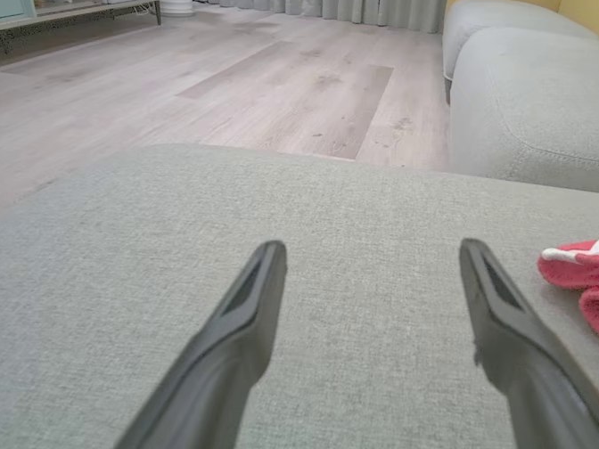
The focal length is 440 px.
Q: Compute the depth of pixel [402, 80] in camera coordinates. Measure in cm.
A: 199.4 cm
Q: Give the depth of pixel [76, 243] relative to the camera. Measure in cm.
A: 28.9 cm
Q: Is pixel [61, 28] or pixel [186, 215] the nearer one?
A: pixel [186, 215]
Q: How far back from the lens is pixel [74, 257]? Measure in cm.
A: 27.7 cm
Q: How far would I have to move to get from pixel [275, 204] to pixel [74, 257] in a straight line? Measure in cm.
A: 12.7 cm
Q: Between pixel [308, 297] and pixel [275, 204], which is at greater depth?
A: pixel [275, 204]
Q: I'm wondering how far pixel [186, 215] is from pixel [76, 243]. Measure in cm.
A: 6.6 cm
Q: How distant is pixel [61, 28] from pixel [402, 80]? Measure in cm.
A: 183.9 cm
